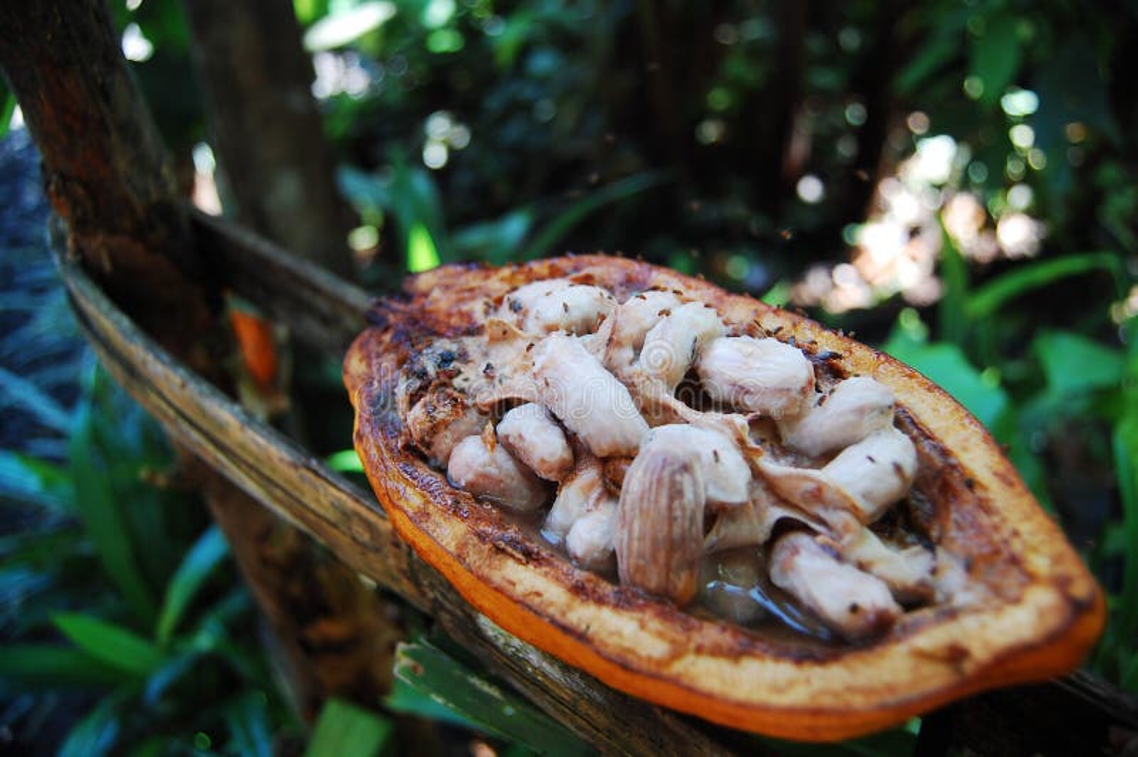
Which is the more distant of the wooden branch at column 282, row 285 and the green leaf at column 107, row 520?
the green leaf
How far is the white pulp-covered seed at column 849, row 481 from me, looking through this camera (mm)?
203 millimeters
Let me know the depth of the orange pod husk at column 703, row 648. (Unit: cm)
19 centimeters
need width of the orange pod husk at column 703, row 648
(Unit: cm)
8 centimeters
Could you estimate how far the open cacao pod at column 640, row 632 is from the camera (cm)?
19 centimeters
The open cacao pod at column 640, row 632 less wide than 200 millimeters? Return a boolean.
true
